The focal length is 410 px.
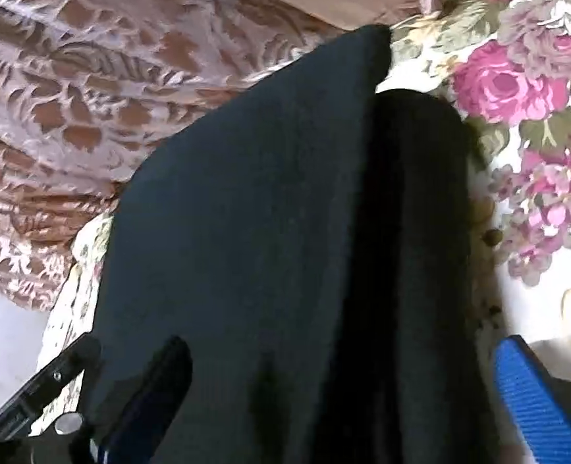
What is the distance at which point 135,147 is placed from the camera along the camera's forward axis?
0.478 meters

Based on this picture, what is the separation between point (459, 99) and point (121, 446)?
0.650 ft

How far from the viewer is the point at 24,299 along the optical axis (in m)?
0.889

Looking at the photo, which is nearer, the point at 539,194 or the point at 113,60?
the point at 539,194

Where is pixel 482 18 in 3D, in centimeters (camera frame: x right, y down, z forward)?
(10.8, -12.3, 18.6)

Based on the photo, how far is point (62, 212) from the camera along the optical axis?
26.48 inches

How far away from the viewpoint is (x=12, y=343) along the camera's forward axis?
1562 mm

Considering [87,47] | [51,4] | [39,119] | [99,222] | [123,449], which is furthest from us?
[99,222]

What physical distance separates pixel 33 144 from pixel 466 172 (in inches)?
20.06

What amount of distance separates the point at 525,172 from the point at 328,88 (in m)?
0.087

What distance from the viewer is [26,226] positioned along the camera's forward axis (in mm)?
704

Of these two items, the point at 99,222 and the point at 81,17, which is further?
the point at 99,222

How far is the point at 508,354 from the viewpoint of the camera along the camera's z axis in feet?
0.306

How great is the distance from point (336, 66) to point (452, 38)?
100 mm

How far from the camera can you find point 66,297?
0.795 metres

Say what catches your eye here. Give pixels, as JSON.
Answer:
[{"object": "black folded soft-fabric pants", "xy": [302, 306]}]

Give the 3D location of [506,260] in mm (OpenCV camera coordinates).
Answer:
(82, 11, 135)

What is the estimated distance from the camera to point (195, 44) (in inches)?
12.08
